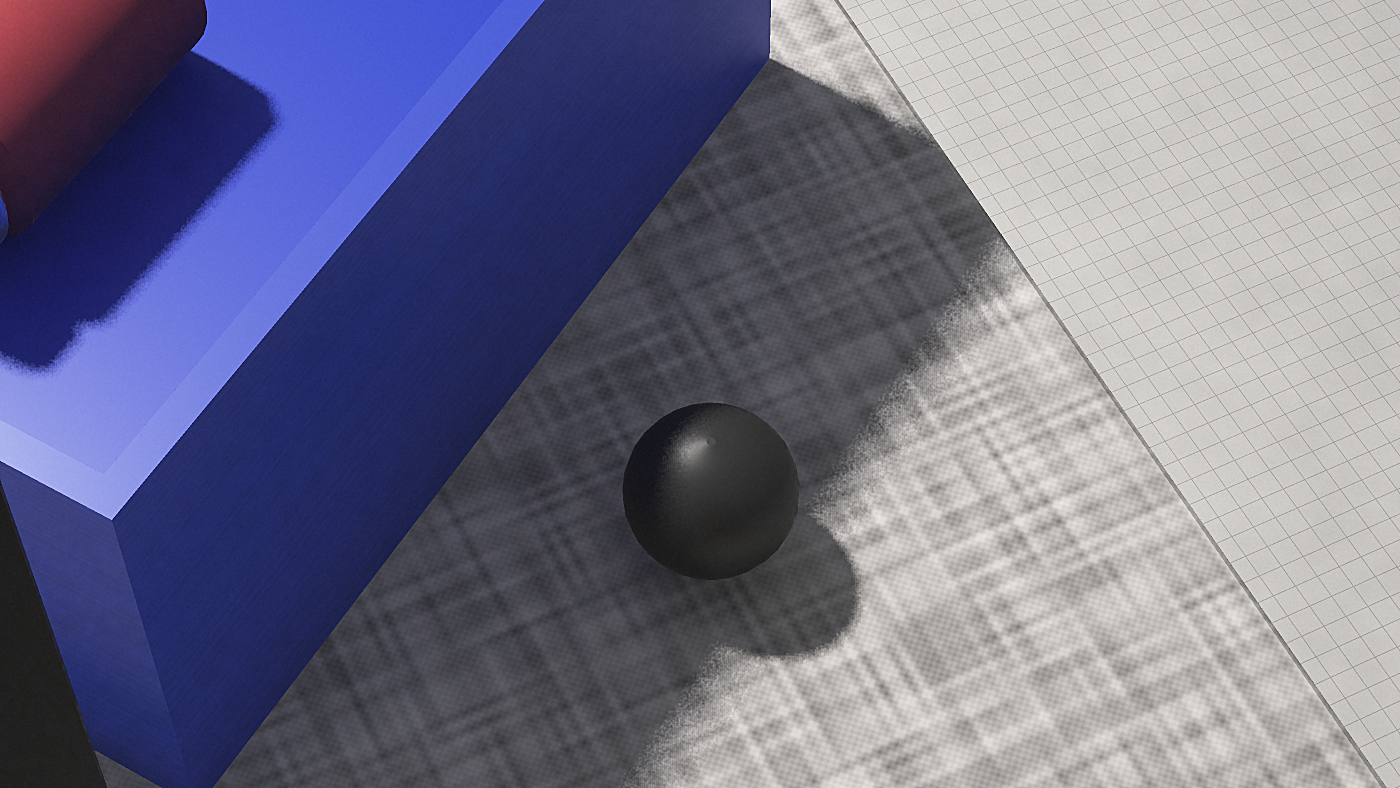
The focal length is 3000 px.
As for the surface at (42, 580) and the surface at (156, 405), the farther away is the surface at (156, 405).
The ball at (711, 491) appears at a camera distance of 26.7 inches.
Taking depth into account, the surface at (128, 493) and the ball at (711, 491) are 5.9 inches apart.
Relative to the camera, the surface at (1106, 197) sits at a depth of 61.4 inches.
